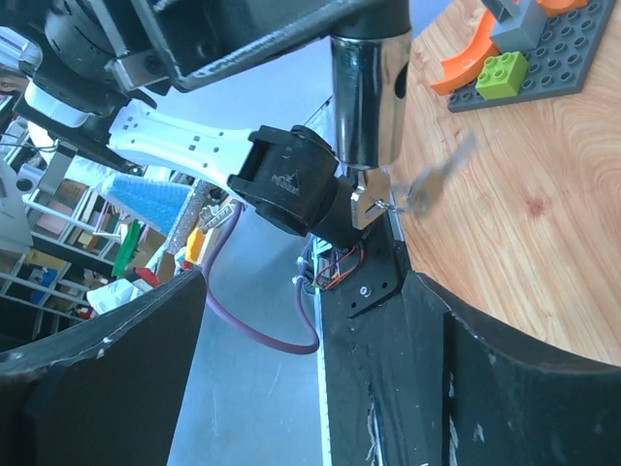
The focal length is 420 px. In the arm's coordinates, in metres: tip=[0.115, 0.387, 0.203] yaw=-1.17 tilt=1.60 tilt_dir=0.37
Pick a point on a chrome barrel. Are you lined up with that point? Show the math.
Chrome barrel: pixel (370, 87)
Spot straight below the gripper: (550, 406)
Error right in the image ≈ 0.063 m, after correcting for the viewing angle (in raw pixels, the point is left of the landing spot)
Error up in the image ≈ 0.016 m
Image right, in the arm's axes = (cos(yaw), sin(yaw)) = (cos(-1.17), sin(-1.17)) = (0.390, -0.921)
Image up, in the arm's axes = (-sin(yaw), cos(yaw)) = (0.921, 0.390)
Move = error right · image right + error up · image up = 0.063 · (0.390, -0.921) + 0.016 · (0.921, 0.390) = (0.039, -0.052) m
New position = tip + move = (0.115, 0.387) + (0.039, -0.052) = (0.154, 0.335) m
Distance to move = √(0.039² + (-0.052)²) = 0.065 m
Lined up (within 0.02 m)? 0.065 ≥ 0.02, so no
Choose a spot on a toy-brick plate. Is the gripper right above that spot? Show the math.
Toy-brick plate: pixel (531, 48)
Spot straight below the gripper: (550, 406)
Error right in the image ≈ 0.101 m, after correcting for the viewing angle (in raw pixels, the point is left of the landing spot)
Error up in the image ≈ 0.273 m
Image right, in the arm's axes = (cos(yaw), sin(yaw)) = (cos(-1.17), sin(-1.17)) = (0.390, -0.921)
Image up, in the arm's axes = (-sin(yaw), cos(yaw)) = (0.921, 0.390)
Move = error right · image right + error up · image up = 0.101 · (0.390, -0.921) + 0.273 · (0.921, 0.390) = (0.291, 0.013) m
New position = tip + move = (0.115, 0.387) + (0.291, 0.013) = (0.406, 0.400) m
Distance to move = √(0.291² + 0.013²) = 0.291 m
Lined up (within 0.02 m)? 0.291 ≥ 0.02, so no
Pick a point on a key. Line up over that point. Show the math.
Key: pixel (373, 194)
Spot straight below the gripper: (550, 406)
Error right in the image ≈ -0.084 m
Error up in the image ≈ 0.228 m
Image right, in the arm's axes = (cos(yaw), sin(yaw)) = (cos(-1.17), sin(-1.17)) = (0.390, -0.921)
Image up, in the arm's axes = (-sin(yaw), cos(yaw)) = (0.921, 0.390)
Move = error right · image right + error up · image up = -0.084 · (0.390, -0.921) + 0.228 · (0.921, 0.390) = (0.177, 0.166) m
New position = tip + move = (0.115, 0.387) + (0.177, 0.166) = (0.292, 0.553) m
Distance to move = √(0.177² + 0.166²) = 0.243 m
Lined up before the move (within 0.02 m)? 0.243 ≥ 0.02, so no
